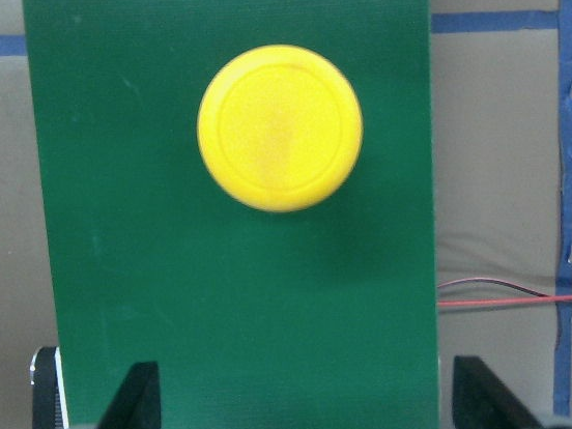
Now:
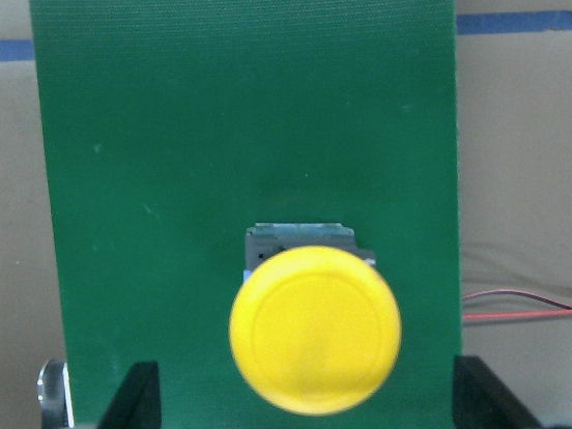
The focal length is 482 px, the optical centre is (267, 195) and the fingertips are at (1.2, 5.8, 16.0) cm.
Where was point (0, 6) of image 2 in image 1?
out of view
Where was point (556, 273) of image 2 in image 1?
[530, 261]
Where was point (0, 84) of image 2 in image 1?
out of view
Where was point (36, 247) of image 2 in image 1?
[28, 237]
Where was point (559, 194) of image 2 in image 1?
[533, 186]
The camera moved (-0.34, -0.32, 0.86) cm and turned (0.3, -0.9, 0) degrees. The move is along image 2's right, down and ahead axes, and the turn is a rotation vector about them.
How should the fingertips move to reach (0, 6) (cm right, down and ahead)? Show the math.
Match in image 1: out of view, so can't triangulate
Depth ~ 23.7 cm
Right of the camera = (x - centre x) * depth / focal length = (0 - 267) * 23.7 / 482 = -13.1 cm
Down from the camera = (y - centre y) * depth / focal length = (6 - 195) * 23.7 / 482 = -9.3 cm
From the fingertips = (right, down, depth) - fingertips = (-13.1, -9.3, 23.7) - (1.2, 5.8, 16.0) = (-14.3, -15.1, 7.7) cm
Between the fingers? no
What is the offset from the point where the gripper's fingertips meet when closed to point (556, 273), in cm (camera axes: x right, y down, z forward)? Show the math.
Match in image 1: (530, 261)
Lens distortion: small
Corrected for the turn = (530, 261) rotated by (-0.3, 0.9, 0) degrees = (540, 264)
Shift in x = 540 - 556 = -16 px
Pixels from centre = 540 - 267 = 273 px
Depth = (focal length * move right - pixels from centre * move ahead) / shift = (482 * (-0.34) - 273 * 0.86) / (-16) = (-163.88 - 234.78) / (-16) = -398.66 / (-16) = 24.9 cm
Right of the camera = (x - centre x) * depth / focal length = (556 - 267) * 24.9 / 482 = 14.9 cm
Down from the camera = (y - centre y) * depth / focal length = (273 - 195) * 24.9 / 482 = 4.0 cm
From the fingertips = (right, down, depth) - fingertips = (14.9, 4.0, 24.9) - (1.2, 5.8, 16.0) = (13.7, -1.8, 8.9) cm
Between the fingers? no
